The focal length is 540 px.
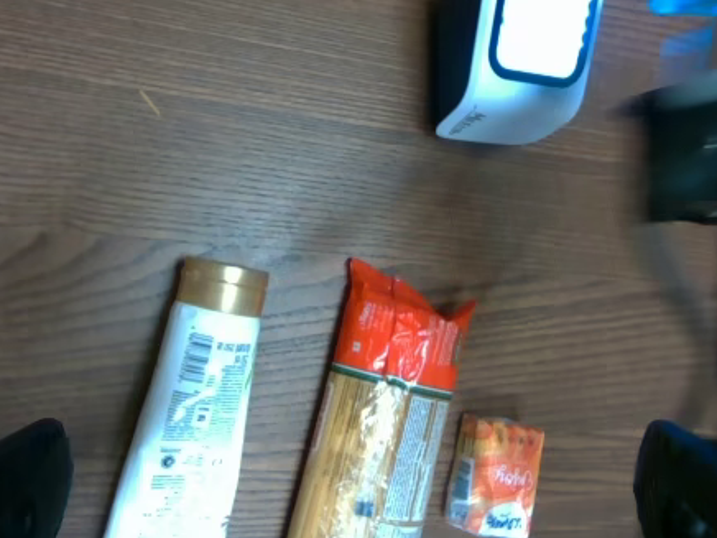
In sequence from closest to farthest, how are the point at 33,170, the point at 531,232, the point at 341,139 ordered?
the point at 33,170 → the point at 341,139 → the point at 531,232

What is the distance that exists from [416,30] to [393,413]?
10.57 inches

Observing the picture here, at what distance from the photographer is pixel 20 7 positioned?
294mm

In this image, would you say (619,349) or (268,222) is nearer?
(268,222)

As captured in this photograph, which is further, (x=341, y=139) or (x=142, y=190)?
(x=341, y=139)

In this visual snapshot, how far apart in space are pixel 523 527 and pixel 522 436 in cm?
5.9

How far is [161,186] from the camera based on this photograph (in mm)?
318

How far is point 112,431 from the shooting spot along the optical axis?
302 millimetres

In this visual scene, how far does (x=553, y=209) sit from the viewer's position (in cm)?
42.2

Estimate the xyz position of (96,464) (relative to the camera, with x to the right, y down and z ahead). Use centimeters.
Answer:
(-14.9, 11.1, 29.8)

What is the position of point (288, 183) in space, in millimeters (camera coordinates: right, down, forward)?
(-46, -56, 346)

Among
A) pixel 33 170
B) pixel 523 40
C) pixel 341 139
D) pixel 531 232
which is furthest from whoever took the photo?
pixel 531 232

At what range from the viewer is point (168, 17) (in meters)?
0.32

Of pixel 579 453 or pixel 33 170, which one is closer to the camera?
pixel 33 170

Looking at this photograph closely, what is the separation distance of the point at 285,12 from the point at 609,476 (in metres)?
0.42

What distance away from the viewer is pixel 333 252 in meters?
0.35

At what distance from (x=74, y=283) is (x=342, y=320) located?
0.523ft

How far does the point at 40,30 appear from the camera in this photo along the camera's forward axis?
0.975 ft

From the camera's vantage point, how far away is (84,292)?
30.0cm

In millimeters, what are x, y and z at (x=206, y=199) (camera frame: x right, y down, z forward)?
(-94, -43, 327)

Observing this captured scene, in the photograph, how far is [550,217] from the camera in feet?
1.38

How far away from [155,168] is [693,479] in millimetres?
307

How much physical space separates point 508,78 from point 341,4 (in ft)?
0.42
